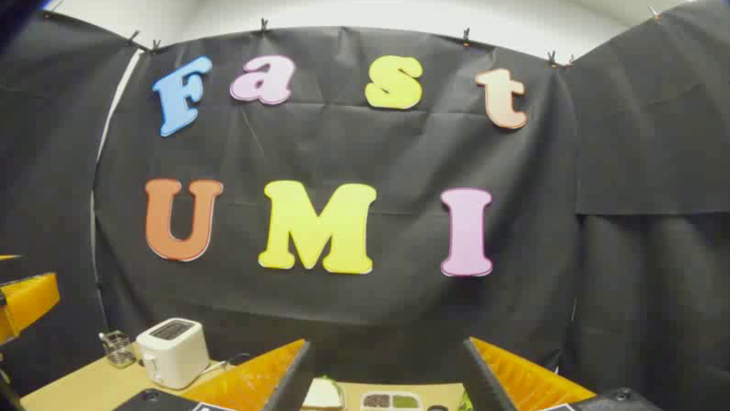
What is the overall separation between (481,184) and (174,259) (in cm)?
104.6

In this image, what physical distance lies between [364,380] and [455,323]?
37.8 centimetres

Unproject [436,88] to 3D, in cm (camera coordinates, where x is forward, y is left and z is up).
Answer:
(95.9, -24.7, 48.0)

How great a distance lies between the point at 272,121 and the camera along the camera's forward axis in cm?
94.0

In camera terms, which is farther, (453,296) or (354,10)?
(354,10)

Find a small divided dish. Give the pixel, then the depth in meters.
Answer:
[391, 408], 0.568 meters

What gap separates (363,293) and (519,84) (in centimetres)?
105.0

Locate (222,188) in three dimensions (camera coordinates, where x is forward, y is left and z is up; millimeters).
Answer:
(887, 466, 71)

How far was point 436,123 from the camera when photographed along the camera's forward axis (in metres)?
0.941

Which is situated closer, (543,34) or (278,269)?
(278,269)

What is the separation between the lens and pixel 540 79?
0.954 meters

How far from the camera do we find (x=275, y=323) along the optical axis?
0.850 metres

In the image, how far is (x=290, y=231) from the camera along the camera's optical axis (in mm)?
904

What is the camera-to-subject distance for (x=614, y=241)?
2.259ft

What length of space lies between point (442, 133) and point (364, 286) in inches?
24.21

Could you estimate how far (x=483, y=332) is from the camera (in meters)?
0.846

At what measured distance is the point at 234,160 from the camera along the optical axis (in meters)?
0.914

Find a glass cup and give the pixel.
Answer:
(115, 346)
